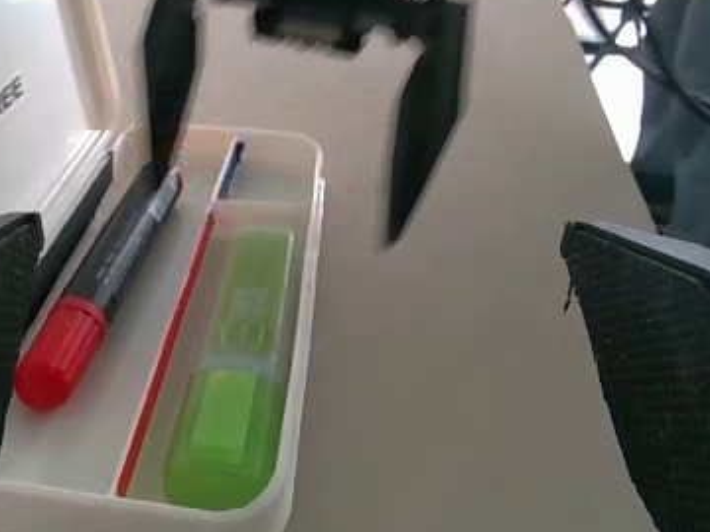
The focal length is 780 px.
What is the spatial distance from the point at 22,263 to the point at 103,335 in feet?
0.55

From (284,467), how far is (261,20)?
136 mm

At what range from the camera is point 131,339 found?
0.26m

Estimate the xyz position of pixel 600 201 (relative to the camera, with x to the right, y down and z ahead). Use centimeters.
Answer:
(11.2, -3.1, 37.4)

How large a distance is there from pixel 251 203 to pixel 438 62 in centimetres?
12.1

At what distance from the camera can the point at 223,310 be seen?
0.868 ft

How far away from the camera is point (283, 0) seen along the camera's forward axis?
0.773ft

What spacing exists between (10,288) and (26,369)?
0.507 ft

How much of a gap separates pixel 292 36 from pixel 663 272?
18.4cm

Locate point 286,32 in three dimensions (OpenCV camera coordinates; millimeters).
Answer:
(-22, -75, 243)

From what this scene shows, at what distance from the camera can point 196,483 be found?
0.20 m

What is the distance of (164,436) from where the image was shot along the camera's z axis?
227 mm

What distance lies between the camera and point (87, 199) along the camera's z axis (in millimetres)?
311

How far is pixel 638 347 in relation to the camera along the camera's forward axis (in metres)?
0.09

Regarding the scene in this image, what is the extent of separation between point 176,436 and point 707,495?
167 mm

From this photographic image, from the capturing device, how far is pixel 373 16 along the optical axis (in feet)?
0.76

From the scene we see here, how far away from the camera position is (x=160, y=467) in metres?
0.22

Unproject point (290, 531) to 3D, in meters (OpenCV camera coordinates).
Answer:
(-0.017, 0.068, 0.203)
